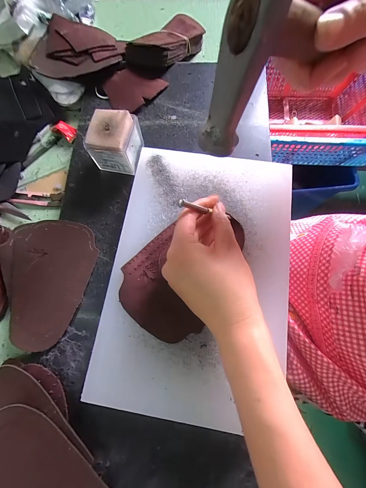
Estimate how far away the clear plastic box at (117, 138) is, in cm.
28.3
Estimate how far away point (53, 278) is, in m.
0.262
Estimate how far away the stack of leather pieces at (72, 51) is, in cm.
35.4
